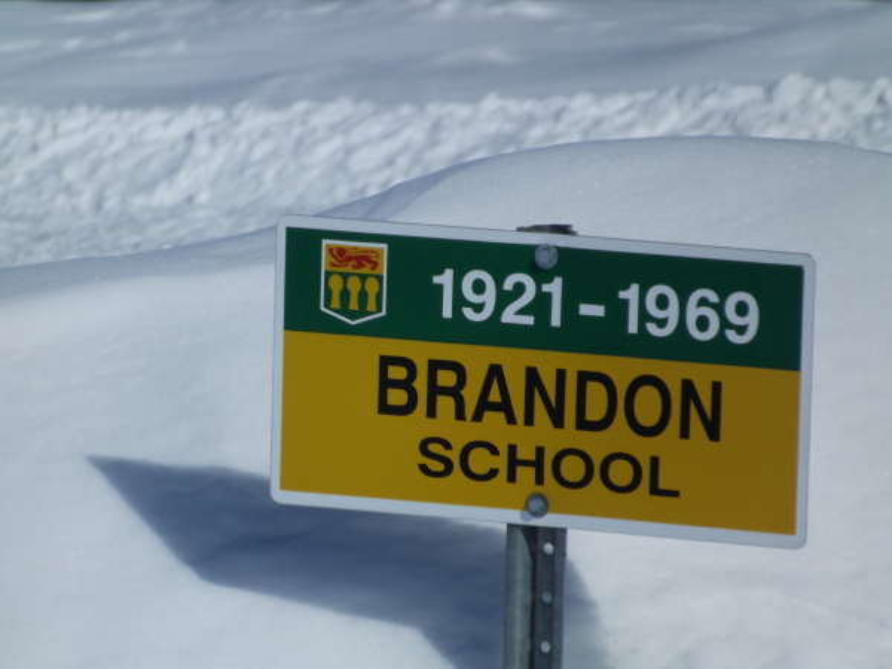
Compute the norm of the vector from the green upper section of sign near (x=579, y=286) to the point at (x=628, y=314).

Looks like 0.06 metres.

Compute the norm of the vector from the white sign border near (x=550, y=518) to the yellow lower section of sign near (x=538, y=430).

Looks like 0.10 metres.

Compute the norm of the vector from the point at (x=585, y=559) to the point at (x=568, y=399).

Looks like 0.49 metres.

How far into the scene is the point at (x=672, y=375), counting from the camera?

Maybe 1.50 metres.

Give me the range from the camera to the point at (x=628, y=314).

The point at (x=628, y=314) sits about 1.50 metres away.

